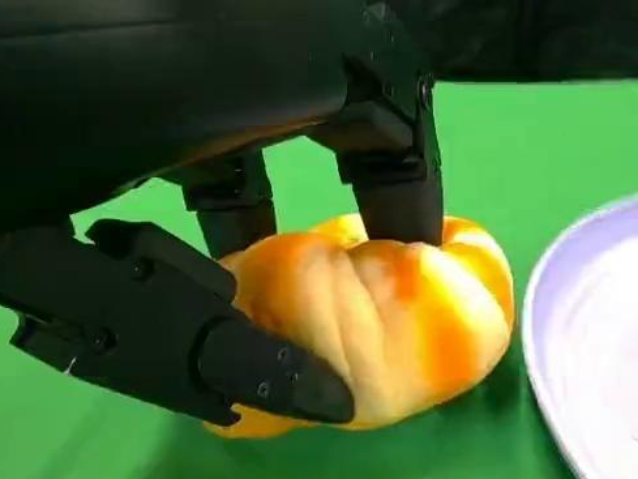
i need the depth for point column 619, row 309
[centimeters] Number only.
18.0
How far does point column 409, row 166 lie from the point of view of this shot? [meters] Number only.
0.133
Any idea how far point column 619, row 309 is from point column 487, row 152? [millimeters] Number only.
157
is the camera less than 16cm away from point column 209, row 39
Yes.
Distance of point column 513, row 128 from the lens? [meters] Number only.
0.342
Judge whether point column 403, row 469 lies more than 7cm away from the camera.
Yes.
